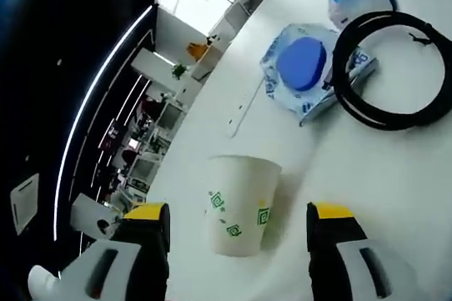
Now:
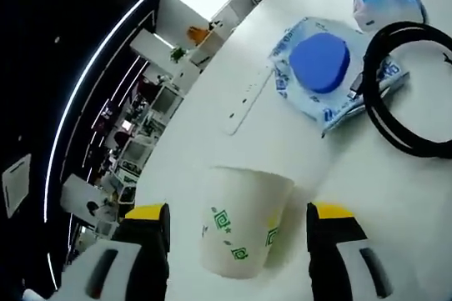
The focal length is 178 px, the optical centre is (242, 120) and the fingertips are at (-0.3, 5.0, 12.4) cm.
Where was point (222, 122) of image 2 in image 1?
[222, 128]
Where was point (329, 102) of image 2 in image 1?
[309, 97]
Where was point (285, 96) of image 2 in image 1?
[273, 97]
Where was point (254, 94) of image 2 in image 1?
[249, 100]
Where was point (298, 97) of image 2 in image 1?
[284, 97]
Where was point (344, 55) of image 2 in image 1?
[320, 54]
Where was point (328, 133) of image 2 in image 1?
[307, 123]
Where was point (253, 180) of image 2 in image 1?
[244, 164]
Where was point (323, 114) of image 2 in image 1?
[301, 107]
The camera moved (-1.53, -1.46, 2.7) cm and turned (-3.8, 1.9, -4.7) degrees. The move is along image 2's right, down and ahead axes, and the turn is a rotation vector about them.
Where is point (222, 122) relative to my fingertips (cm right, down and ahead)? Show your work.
Match in image 1: (222, 128)
Lens distortion: small
Corrected for the turn = (222, 128) rotated by (3.8, -1.9, 4.7) degrees = (216, 114)
Disparity in y = 114 - 122 = -8 px, too small to triangulate
Depth by eye ≈ 36.0 cm
Right of the camera ≈ -4.2 cm
Down from the camera ≈ 0.4 cm
Offset = (right, down, depth) - fingertips = (-4.2, 0.4, 36.0) - (-0.3, 5.0, 12.4) = (-3.9, -4.6, 23.6) cm
Would closing now pinch that exact spot? no
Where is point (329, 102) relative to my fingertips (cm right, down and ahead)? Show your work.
Match in image 1: (309, 97)
Lens distortion: too large to triangulate
Depth by eye ≈ 15.5 cm
Right of the camera ≈ 8.4 cm
Down from the camera ≈ -1.8 cm
Offset = (right, down, depth) - fingertips = (8.4, -1.8, 15.5) - (-0.3, 5.0, 12.4) = (8.7, -6.8, 3.1) cm
Would closing now pinch that exact spot? no
